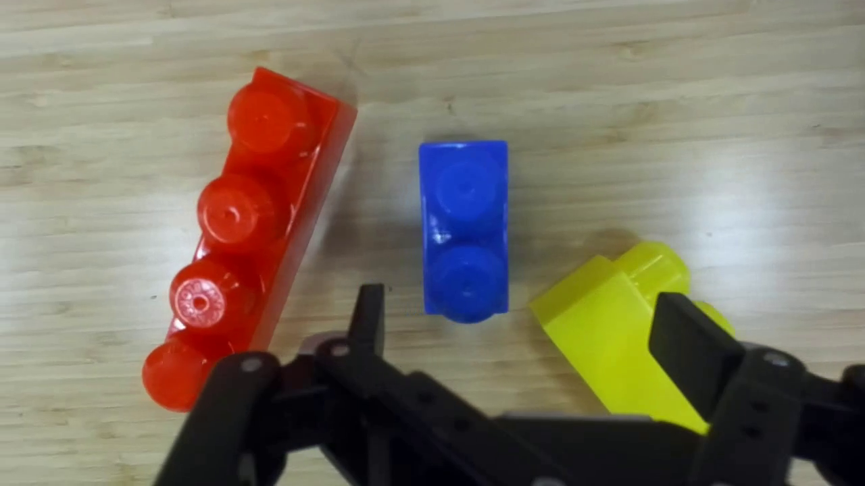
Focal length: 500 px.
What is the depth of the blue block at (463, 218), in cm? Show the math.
Physical size ≈ 5.9 cm
Opposite edges: (463, 142), (464, 323)
Apparent size = √((464 − 463)² + (323 − 142)²) = 181 px
Distance from the camera = focal length × physical size ÷ apparent size = 500 × 5.9 ÷ 181 = 16.3 cm
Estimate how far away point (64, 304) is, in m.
0.231
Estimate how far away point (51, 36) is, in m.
0.204
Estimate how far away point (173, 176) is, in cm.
21.6
